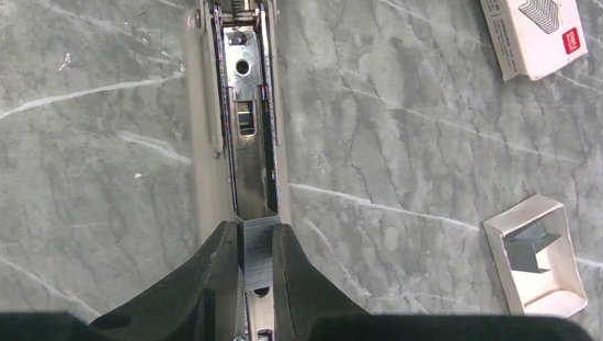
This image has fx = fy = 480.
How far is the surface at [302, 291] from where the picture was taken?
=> 8.8 cm
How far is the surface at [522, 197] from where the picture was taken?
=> 21.8 cm
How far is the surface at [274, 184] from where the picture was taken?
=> 15.6 cm
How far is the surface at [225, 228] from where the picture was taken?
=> 13.4 cm
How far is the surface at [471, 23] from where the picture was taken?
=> 19.5 cm
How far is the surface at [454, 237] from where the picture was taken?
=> 21.1 cm
